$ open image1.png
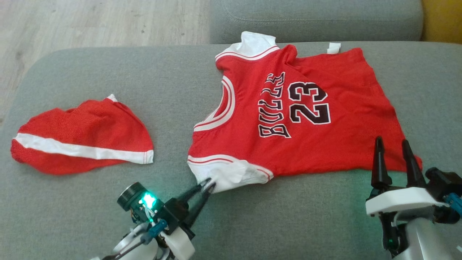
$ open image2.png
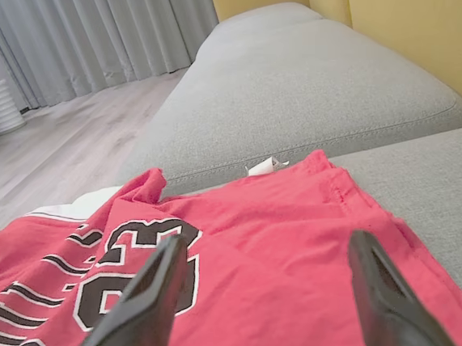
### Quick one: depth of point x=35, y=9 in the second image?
357.1 cm.

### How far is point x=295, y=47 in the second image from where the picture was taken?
99.1 cm.

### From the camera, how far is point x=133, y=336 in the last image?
7.6 cm.

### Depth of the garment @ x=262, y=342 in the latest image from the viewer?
18.7 cm.

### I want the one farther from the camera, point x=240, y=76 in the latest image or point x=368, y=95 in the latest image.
Point x=240, y=76 in the latest image.

